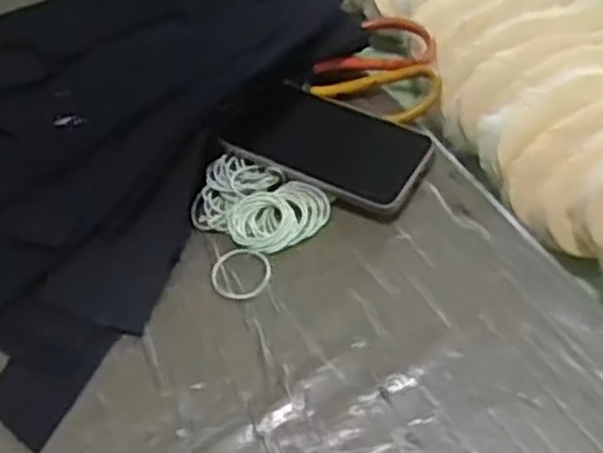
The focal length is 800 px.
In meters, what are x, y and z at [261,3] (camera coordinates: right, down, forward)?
(-0.035, -0.193, 0.694)

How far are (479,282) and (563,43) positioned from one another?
224 millimetres

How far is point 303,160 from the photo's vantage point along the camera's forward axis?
1.955 ft

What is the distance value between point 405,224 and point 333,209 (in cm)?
5.4

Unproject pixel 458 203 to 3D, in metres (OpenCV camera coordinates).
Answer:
(0.111, -0.016, 0.564)

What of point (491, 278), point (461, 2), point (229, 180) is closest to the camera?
point (491, 278)

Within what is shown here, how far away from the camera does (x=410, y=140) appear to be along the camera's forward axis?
23.14 inches

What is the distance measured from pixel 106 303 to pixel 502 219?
27.9 cm

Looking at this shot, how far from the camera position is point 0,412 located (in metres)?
0.522

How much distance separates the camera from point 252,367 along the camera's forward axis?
51.3cm

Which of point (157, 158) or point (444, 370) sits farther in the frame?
point (157, 158)

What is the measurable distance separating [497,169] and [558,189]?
1.79 inches

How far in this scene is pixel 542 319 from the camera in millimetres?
492

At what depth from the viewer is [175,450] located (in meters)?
0.483

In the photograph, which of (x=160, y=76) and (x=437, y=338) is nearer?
(x=437, y=338)

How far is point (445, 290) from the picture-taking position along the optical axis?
1.716ft

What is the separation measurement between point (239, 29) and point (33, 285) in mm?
268

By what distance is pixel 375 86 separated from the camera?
65.1cm

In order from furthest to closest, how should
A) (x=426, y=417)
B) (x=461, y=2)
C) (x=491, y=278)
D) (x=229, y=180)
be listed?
(x=461, y=2), (x=229, y=180), (x=491, y=278), (x=426, y=417)

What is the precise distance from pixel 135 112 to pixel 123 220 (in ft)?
0.310

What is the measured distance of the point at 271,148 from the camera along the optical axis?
0.606m

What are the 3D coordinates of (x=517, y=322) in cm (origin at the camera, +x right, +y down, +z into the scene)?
(13.5, 6.0, 49.6)

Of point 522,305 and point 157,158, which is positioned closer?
point 522,305
